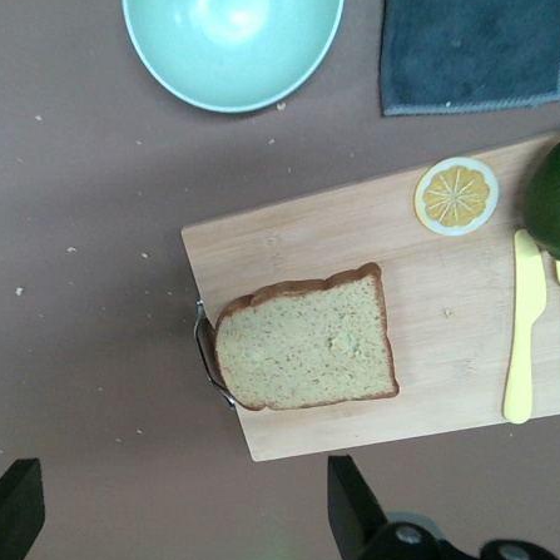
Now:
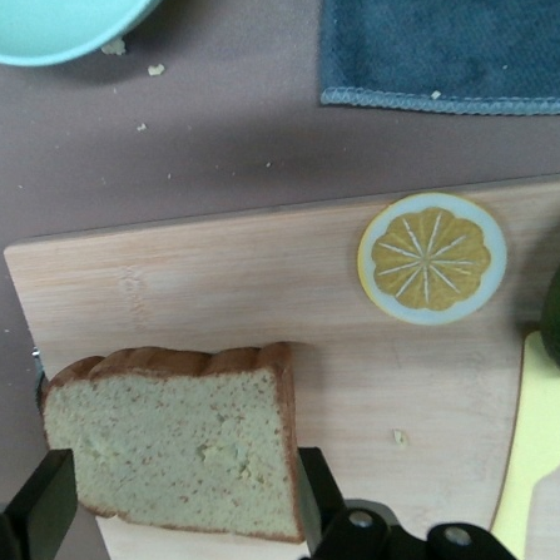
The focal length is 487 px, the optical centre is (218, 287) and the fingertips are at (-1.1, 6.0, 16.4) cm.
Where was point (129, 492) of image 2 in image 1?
[277, 386]
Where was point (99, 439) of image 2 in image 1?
[256, 349]
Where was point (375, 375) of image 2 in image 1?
[429, 274]
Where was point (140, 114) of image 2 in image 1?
[270, 133]
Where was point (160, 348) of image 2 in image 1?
[292, 281]
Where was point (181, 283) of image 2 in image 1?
[305, 235]
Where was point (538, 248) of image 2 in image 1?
[514, 181]
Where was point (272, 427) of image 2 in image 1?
[374, 315]
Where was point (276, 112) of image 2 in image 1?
[355, 124]
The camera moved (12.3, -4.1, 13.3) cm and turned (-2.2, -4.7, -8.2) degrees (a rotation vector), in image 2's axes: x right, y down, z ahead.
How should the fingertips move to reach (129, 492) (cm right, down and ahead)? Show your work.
Same point in image 1: (277, 386)
Lens distortion: small
Corrected for the turn = (277, 386) rotated by (2.2, 4.7, 8.2) degrees = (304, 378)
Disparity in x = 304 − 129 = 175 px
Pixels from centre = 304 − 218 = 86 px
Depth = (focal length × move right − pixels from centre × move ahead) ÷ disparity = (487 × 12.3 − 86 × 13.3) ÷ 175 = (5990.1 − 1143.8) ÷ 175 = 4846.3 ÷ 175 = 27.7 cm
Right of the camera = (x − centre x) × depth ÷ focal length = (129 − 218) × 27.7 ÷ 487 = -5.1 cm
Down from the camera = (y − centre y) × depth ÷ focal length = (492 − 287) × 27.7 ÷ 487 = 11.7 cm
Offset = (right, down, depth) − fingertips = (-5.1, 11.7, 27.7) − (-1.1, 6.0, 16.4) = (-4.0, 5.7, 11.3) cm
Would the fingertips close on that exact spot? no
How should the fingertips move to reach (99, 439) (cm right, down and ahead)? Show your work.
Same point in image 1: (256, 349)
Lens distortion: small
Corrected for the turn = (256, 349) rotated by (2.2, 4.7, 8.2) degrees = (288, 338)
Disparity in x = 288 − 99 = 189 px
Pixels from centre = 288 − 218 = 70 px
Depth = (focal length × move right − pixels from centre × move ahead) ÷ disparity = (487 × 12.3 − 70 × 13.3) ÷ 189 = (5990.1 − 931) ÷ 189 = 5059.1 ÷ 189 = 26.8 cm
Right of the camera = (x − centre x) × depth ÷ focal length = (99 − 218) × 26.8 ÷ 487 = -6.5 cm
Down from the camera = (y − centre y) × depth ÷ focal length = (439 − 287) × 26.8 ÷ 487 = 8.4 cm
Offset = (right, down, depth) − fingertips = (-6.5, 8.4, 26.8) − (-1.1, 6.0, 16.4) = (-5.4, 2.4, 10.4) cm
Would the fingertips close on that exact spot? no
